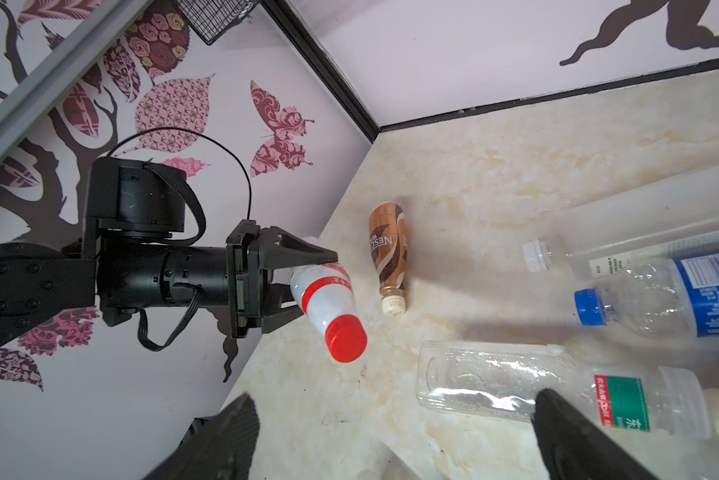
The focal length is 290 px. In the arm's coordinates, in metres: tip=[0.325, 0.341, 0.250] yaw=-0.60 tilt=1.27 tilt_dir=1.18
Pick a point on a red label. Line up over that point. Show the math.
Red label: at (603, 399)
Going straight down, the gripper lands at: (552, 474)
Error right in the picture ≈ 0.058 m
Error up in the picture ≈ 0.034 m
Picture right, in the arm's axes = (cos(yaw), sin(yaw)) = (cos(-0.60), sin(-0.60)) = (0.825, -0.565)
Picture up, in the arm's axes = (-sin(yaw), cos(yaw)) = (0.565, 0.825)
Move = error right * picture right + error up * picture up = 0.058 * (0.825, -0.565) + 0.034 * (0.565, 0.825) = (0.067, -0.005) m
New position = tip + move = (0.325, 0.341) + (0.067, -0.005) = (0.392, 0.336) m
Distance to move = sqrt(0.067^2 + (-0.005)^2) = 0.067 m
Lined up before moving (within 0.02 m)? 0.067 >= 0.02, so no
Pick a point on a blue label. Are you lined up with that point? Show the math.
Blue label: at (714, 276)
Going straight down, the gripper lands at: (552, 474)
Error right in the picture ≈ 0.152 m
Error up in the picture ≈ 0.088 m
Picture right, in the arm's axes = (cos(yaw), sin(yaw)) = (cos(-0.60), sin(-0.60)) = (0.825, -0.565)
Picture up, in the arm's axes = (-sin(yaw), cos(yaw)) = (0.565, 0.825)
Move = error right * picture right + error up * picture up = 0.152 * (0.825, -0.565) + 0.088 * (0.565, 0.825) = (0.175, -0.013) m
New position = tip + move = (0.325, 0.341) + (0.175, -0.013) = (0.500, 0.328) m
Distance to move = sqrt(0.175^2 + (-0.013)^2) = 0.175 m
Lined up (within 0.02 m)? 0.175 >= 0.02, so no
